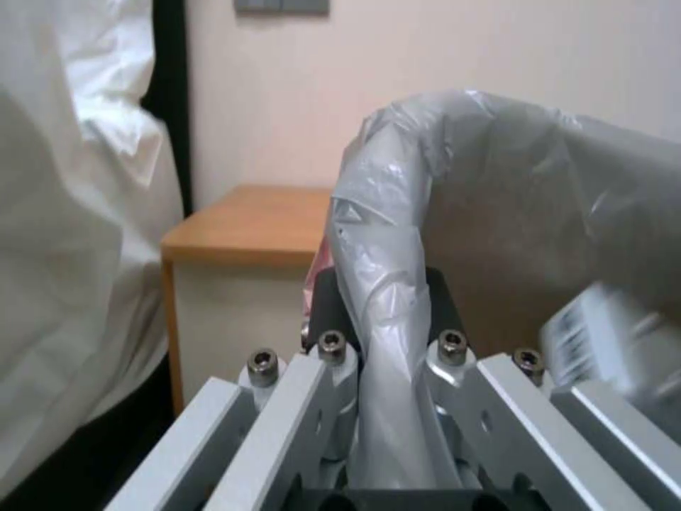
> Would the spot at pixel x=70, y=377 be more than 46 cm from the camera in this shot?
no
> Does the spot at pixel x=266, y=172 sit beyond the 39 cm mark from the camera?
yes
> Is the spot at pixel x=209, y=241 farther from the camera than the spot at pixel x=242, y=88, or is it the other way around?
the spot at pixel x=242, y=88
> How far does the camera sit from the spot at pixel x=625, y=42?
63.1 cm
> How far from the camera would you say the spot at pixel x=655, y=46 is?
63.2 cm
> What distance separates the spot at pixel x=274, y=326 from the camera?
38.6 cm
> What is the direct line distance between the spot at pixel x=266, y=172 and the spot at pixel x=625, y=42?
68.8 cm
